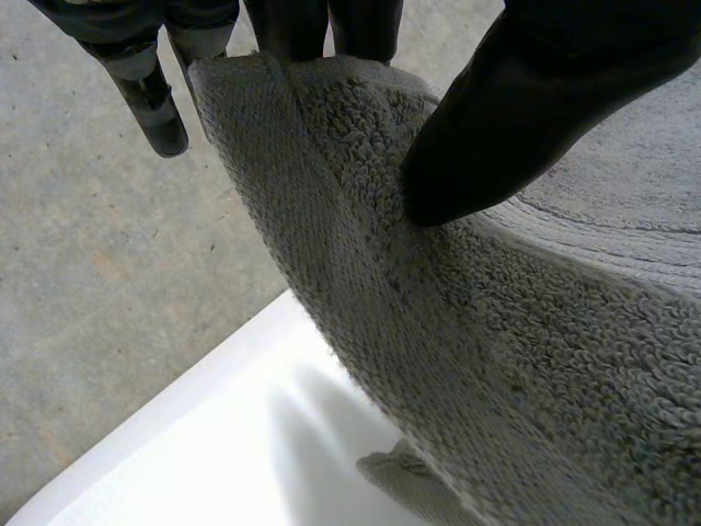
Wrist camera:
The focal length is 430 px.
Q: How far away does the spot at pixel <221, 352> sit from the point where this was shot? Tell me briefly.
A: Around 499 mm.
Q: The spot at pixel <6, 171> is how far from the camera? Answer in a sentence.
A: It's roughly 446 mm from the lens.
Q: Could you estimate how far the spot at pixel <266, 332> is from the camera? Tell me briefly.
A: Roughly 459 mm.
